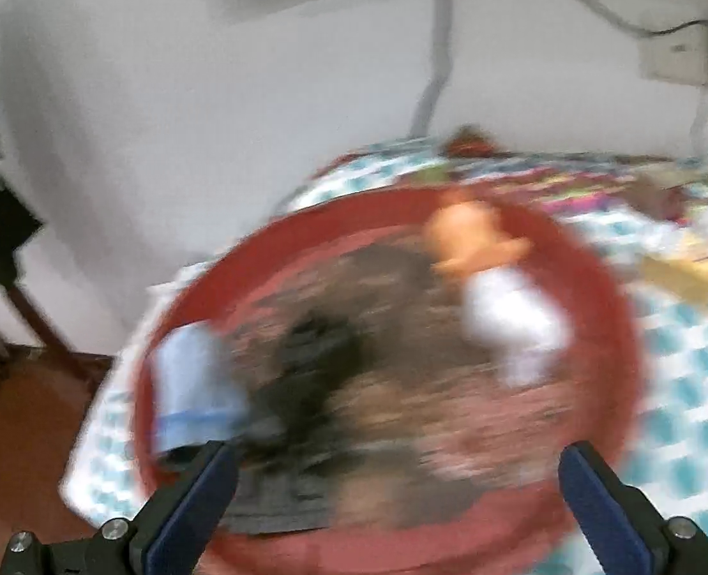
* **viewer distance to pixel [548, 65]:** 36.8 centimetres
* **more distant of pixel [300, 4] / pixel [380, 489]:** Pixel [300, 4]
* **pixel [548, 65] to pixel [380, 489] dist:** 46.4 centimetres
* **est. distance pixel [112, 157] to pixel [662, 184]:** 82.8 centimetres
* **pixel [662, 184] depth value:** 26.0 centimetres
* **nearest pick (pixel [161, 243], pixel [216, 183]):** Pixel [216, 183]
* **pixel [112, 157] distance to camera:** 62.1 centimetres
